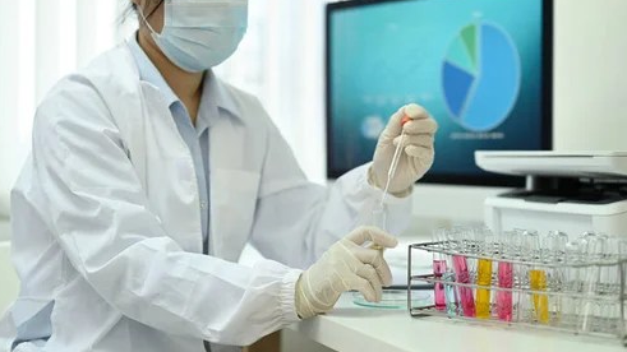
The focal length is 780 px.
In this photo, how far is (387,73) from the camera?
1751mm

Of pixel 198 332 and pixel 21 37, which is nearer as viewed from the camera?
pixel 198 332

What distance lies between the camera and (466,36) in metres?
1.61

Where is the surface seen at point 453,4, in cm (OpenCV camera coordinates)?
(29, -36, 163)

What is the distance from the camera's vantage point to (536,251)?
937 mm

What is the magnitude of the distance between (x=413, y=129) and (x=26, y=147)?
1.01 meters

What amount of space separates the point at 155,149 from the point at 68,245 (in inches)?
8.0

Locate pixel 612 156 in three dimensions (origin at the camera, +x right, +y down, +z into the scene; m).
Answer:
(0.44, -0.03, 1.13)

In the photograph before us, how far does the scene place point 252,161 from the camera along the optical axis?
139 centimetres

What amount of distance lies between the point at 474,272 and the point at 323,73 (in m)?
1.19

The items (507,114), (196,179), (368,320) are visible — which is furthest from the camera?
(507,114)

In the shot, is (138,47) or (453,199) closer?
(138,47)

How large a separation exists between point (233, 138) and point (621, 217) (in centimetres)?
64

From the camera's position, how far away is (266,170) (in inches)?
56.2

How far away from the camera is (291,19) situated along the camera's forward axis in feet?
6.90

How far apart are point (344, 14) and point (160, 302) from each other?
104 centimetres

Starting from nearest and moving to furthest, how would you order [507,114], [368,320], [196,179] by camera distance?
[368,320]
[196,179]
[507,114]

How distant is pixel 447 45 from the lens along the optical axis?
5.38 ft

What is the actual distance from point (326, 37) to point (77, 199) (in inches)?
37.8

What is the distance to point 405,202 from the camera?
128 cm

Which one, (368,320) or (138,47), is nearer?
(368,320)

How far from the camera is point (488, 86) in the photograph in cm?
157

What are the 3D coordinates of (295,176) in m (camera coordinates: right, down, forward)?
(-0.03, 0.00, 1.46)
